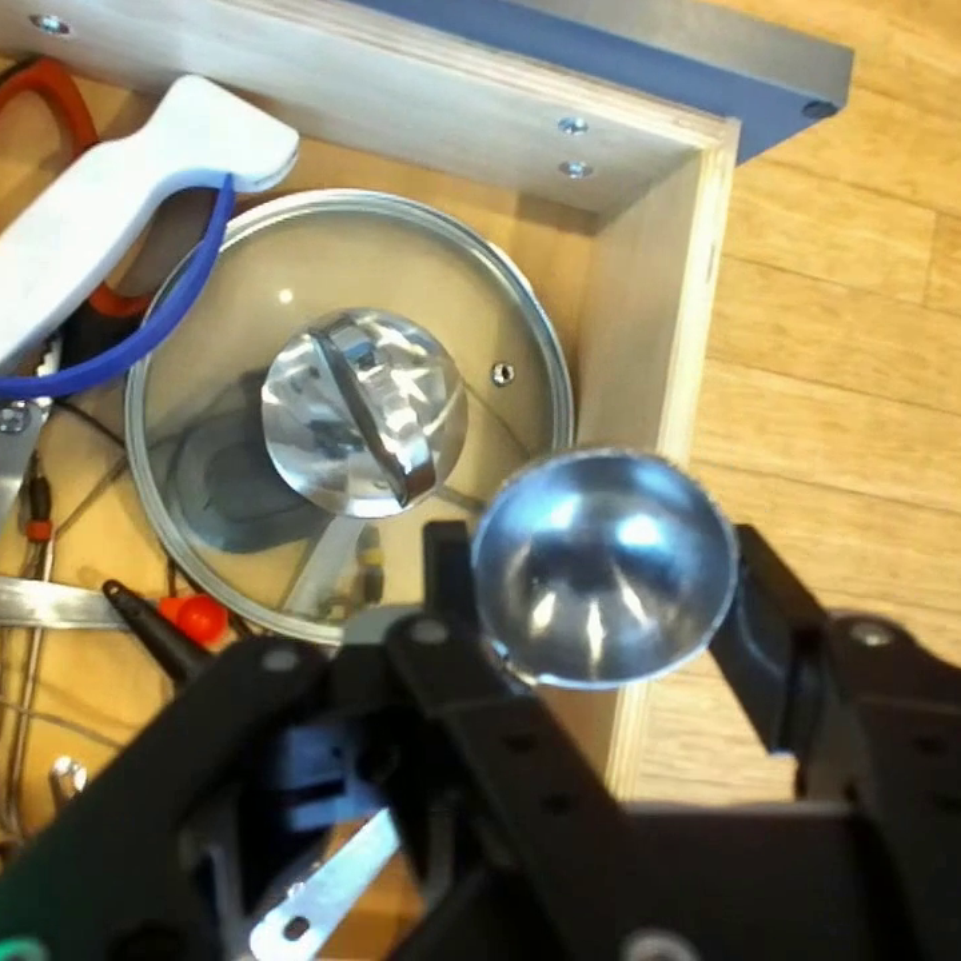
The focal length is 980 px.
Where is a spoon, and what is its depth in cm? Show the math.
Location: (602, 559)
Edge pixels: (604, 449), (604, 689)
Size in pixels = 689 - 449 = 240 px
Physical size ≈ 3.8 cm
Distance = focal length · physical size / size in pixels = 980 · 3.8 / 240 = 15.5 cm
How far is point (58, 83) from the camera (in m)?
0.347
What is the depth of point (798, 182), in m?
1.276
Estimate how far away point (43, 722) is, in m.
0.359
